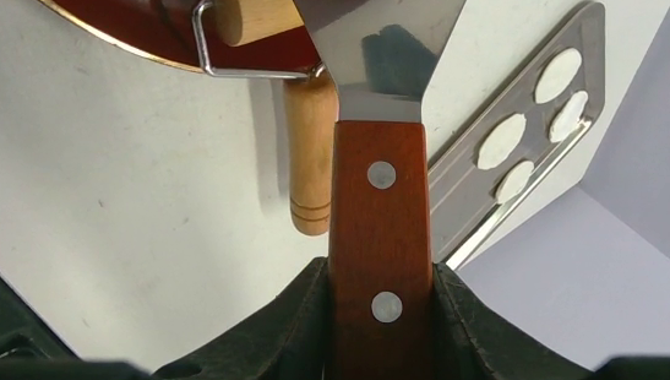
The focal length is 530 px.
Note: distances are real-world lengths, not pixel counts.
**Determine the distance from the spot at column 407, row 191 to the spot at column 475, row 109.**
14.7 in

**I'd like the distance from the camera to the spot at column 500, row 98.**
18.4 in

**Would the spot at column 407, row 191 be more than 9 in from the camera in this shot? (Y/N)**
N

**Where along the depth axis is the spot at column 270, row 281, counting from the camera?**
17.7 in

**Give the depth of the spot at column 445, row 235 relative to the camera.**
24.5 in

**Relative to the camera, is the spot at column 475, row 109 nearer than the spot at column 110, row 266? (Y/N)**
N

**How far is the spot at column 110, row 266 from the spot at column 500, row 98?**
13.4 in

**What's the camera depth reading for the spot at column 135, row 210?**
12.2 in

